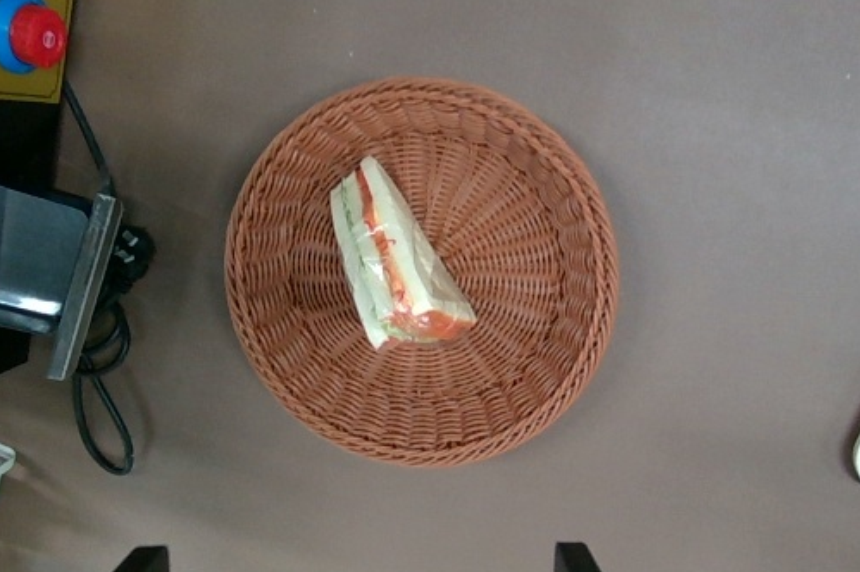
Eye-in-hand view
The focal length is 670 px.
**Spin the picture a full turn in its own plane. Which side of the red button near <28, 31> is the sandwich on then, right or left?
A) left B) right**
B

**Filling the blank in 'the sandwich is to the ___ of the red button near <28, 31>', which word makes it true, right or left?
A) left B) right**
B

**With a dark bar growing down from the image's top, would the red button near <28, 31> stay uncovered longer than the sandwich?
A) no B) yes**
A

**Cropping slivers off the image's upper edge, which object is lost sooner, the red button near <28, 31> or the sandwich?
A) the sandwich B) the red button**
B

